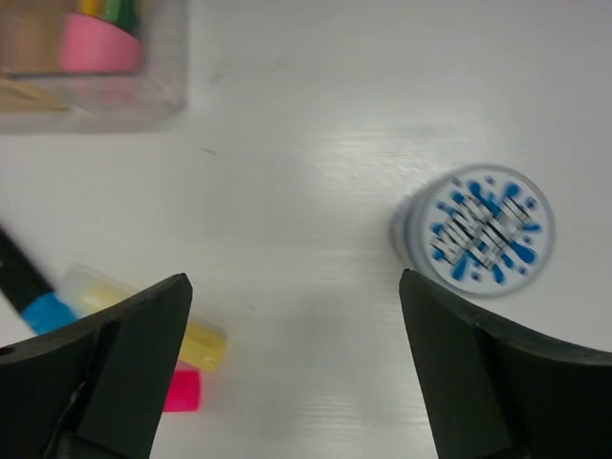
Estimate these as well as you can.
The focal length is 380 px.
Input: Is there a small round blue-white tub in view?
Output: Yes.
